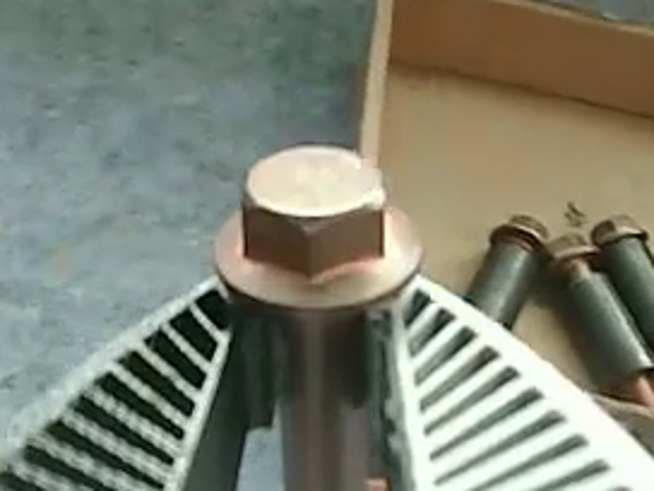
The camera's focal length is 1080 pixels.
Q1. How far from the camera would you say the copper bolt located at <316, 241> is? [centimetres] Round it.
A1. I'd estimate 11 cm.

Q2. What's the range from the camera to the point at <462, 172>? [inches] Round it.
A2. I'd estimate 15 in.

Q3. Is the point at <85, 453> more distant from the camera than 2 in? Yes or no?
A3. Yes

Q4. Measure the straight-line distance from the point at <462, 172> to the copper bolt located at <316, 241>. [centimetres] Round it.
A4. Roughly 27 cm in a straight line.

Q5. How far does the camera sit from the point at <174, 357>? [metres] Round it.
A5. It's roughly 0.11 m from the lens.

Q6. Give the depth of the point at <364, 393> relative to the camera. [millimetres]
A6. 115 mm.

